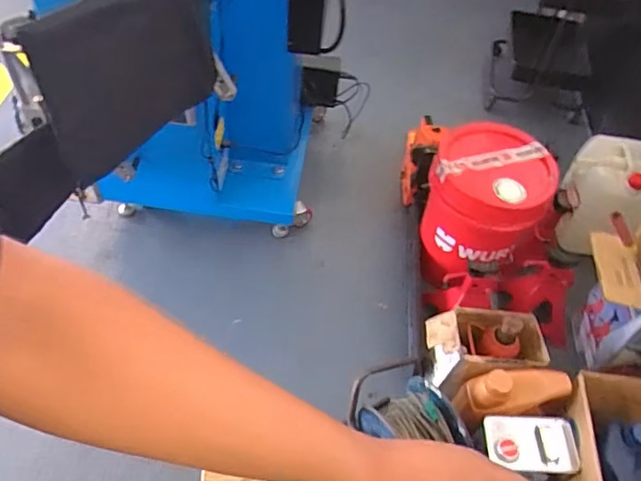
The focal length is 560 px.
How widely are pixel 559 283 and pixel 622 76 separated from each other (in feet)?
3.050

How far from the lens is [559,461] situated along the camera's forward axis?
3.584ft

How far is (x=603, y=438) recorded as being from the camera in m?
1.103

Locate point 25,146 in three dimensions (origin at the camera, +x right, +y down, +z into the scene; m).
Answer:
(-0.596, -0.191, 1.138)

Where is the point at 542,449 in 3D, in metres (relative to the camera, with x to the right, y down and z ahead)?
(0.440, 0.415, 1.116)

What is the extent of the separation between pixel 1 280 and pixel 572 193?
63.51 inches

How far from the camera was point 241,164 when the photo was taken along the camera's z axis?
5.300 ft

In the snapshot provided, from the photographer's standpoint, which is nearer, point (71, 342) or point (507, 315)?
point (71, 342)

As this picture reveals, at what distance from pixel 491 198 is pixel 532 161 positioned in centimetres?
14.2

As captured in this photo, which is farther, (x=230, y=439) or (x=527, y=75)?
(x=527, y=75)

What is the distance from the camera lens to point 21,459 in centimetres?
120.1

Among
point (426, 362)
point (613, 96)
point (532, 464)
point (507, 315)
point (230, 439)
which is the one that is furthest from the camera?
point (613, 96)

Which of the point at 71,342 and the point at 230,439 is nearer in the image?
the point at 71,342

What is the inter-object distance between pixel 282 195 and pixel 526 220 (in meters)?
0.686

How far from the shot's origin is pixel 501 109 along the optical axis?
204.1cm

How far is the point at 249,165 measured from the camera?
162.6 centimetres

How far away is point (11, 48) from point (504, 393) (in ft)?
3.829

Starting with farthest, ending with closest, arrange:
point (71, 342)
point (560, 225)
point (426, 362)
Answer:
point (560, 225), point (426, 362), point (71, 342)

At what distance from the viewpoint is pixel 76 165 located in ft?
2.962

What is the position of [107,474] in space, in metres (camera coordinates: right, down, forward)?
(-0.472, 0.518, 1.247)

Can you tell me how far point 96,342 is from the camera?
294 mm

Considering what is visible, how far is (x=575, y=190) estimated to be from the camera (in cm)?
160.8

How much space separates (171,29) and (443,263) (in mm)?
881
